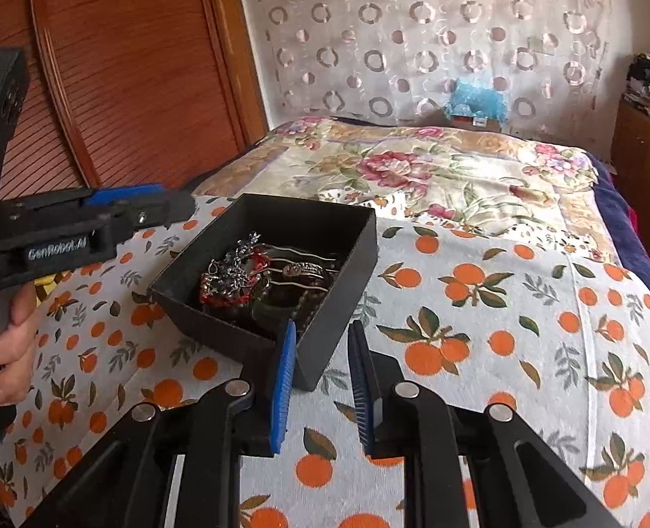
Looking at this photo, is pixel (x=118, y=48) or pixel (x=560, y=270) farther from where the picture was taken? Answer in JSON. -> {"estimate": "pixel (x=118, y=48)"}
farther from camera: pixel (x=228, y=102) than pixel (x=336, y=111)? Answer in JSON. -> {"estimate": false}
Is pixel (x=282, y=26) in excess of 70 cm from the lens? Answer in JSON. -> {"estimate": true}
Any idea how far pixel (x=290, y=480) is from pixel (x=336, y=111) in cm? Answer in JSON. -> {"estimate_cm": 217.4}
From the camera, how far is pixel (x=290, y=480) in cm? Answer in JSON. -> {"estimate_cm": 14.6}
Let me know the depth of pixel (x=158, y=300). Use cm. Answer in JSON. -> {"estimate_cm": 20.0}
